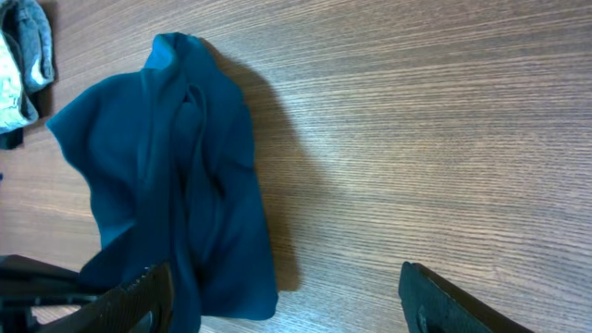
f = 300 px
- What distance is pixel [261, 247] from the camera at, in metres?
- 0.25 m
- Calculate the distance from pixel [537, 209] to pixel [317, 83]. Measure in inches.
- 7 in
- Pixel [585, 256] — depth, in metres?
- 0.17 m
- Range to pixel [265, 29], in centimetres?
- 27 cm
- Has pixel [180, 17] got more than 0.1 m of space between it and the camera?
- Yes
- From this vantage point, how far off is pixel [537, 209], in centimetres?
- 18 cm
